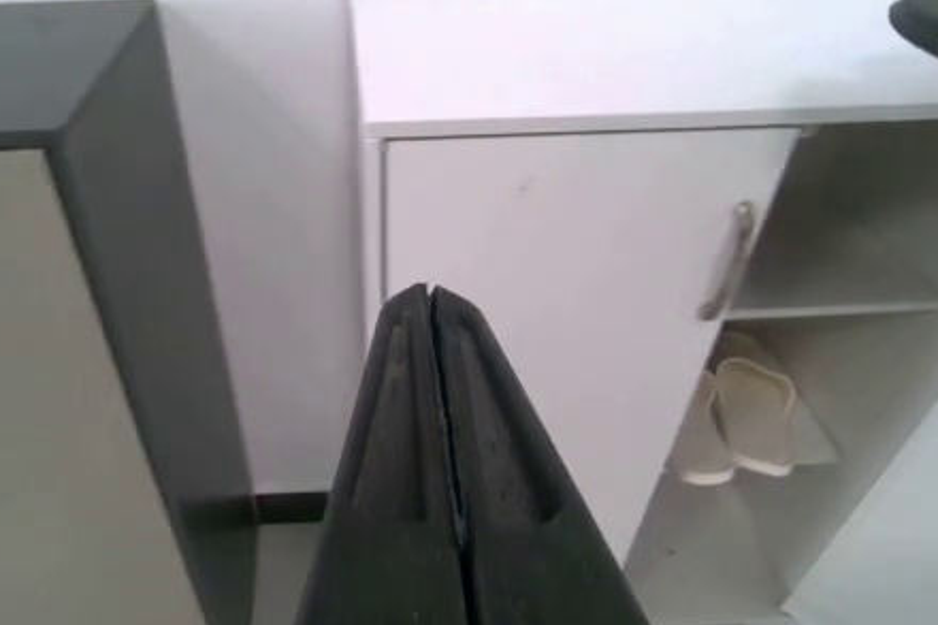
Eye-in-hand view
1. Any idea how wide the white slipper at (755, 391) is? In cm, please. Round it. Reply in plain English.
To grasp the white slipper at (755, 391), the gripper must open about 8 centimeters.
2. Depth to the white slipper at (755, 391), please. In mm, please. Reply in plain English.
Measured from the camera, the white slipper at (755, 391) is 752 millimeters away.
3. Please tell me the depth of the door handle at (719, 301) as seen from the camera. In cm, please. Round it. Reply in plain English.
Measured from the camera, the door handle at (719, 301) is 50 centimeters away.
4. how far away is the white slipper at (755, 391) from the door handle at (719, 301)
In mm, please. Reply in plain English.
The estimated distance from the white slipper at (755, 391) to the door handle at (719, 301) is 319 millimeters.
